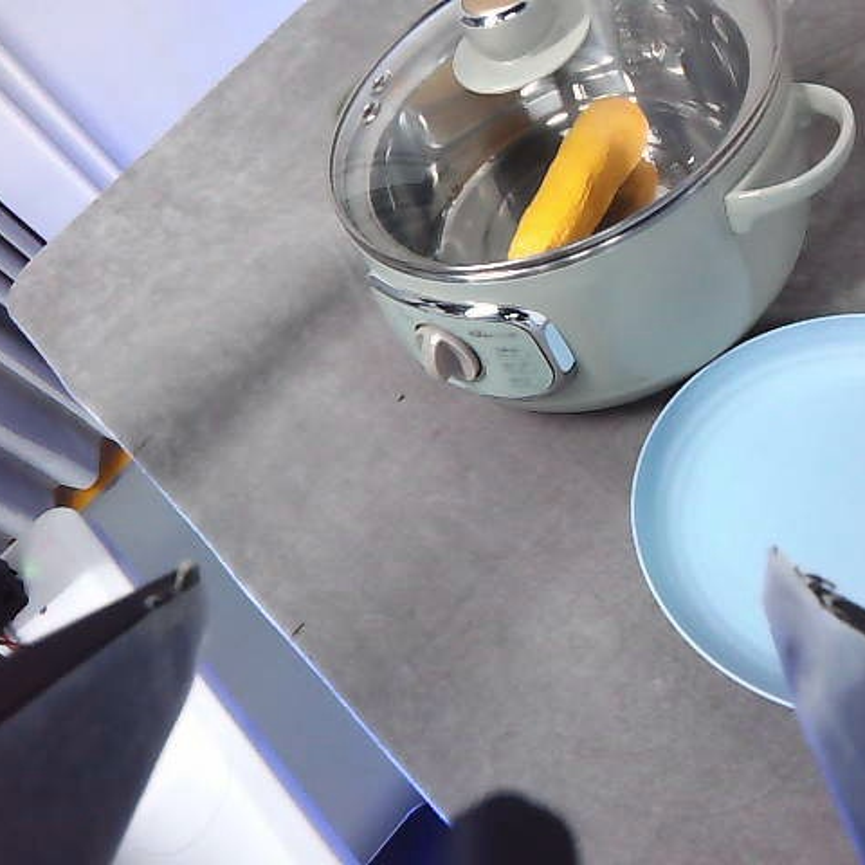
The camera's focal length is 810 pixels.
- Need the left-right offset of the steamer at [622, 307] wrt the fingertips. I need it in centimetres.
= 6.1 to the right
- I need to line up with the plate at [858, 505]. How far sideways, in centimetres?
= 17.2 to the right
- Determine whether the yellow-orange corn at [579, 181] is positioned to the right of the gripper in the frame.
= yes
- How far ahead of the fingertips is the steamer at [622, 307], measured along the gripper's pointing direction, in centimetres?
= 25.9
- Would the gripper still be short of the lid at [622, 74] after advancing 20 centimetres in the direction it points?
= yes
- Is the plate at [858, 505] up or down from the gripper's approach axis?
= down
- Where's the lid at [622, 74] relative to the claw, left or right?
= right
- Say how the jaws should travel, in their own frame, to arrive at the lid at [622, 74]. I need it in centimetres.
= 7.6 to the right, 9.4 up, 40.4 forward
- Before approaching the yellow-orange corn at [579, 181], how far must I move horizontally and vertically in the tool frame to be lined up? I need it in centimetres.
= 4.7 to the right, 3.9 up
